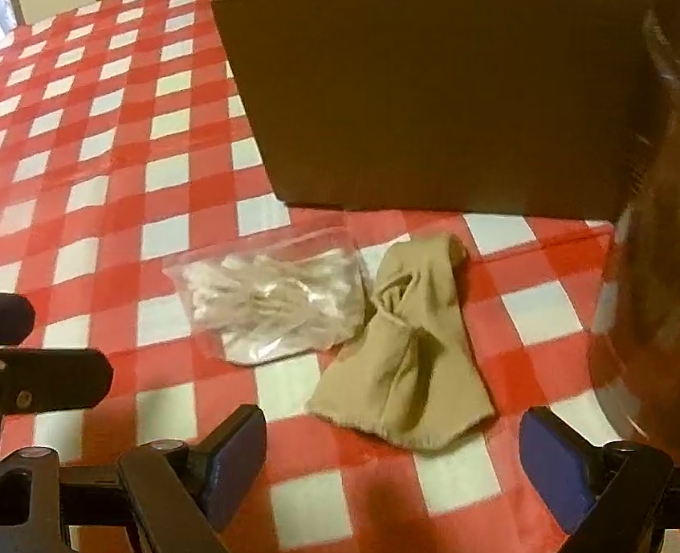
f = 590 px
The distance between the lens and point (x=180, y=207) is 330 mm.
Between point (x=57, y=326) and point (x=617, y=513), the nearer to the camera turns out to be point (x=617, y=513).
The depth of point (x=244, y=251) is 297 mm.
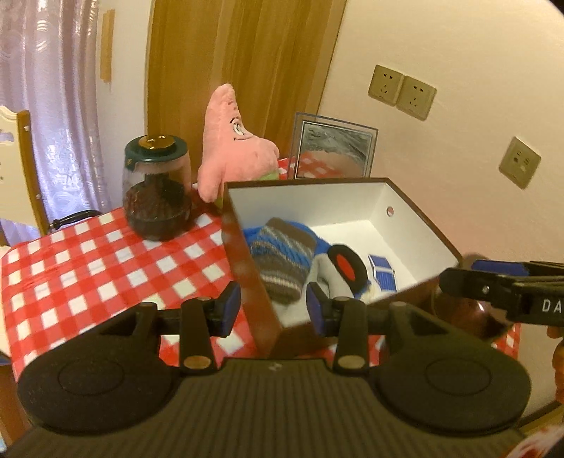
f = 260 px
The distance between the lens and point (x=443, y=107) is 480 mm.
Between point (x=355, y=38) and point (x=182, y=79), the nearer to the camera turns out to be point (x=182, y=79).
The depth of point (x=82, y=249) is 370 mm.
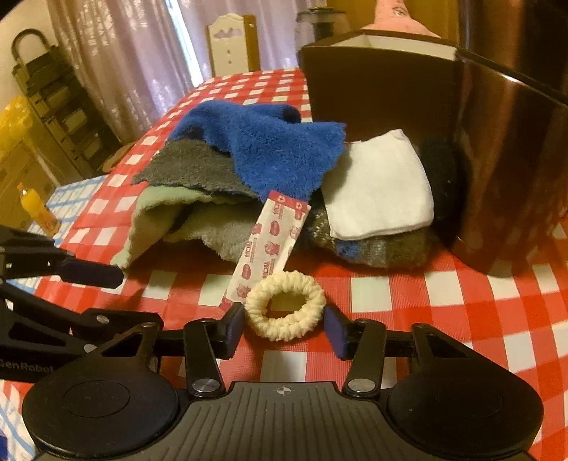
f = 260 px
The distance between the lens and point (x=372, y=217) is 162 mm.
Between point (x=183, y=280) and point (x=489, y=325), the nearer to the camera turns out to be point (x=489, y=325).
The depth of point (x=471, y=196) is 139 mm.
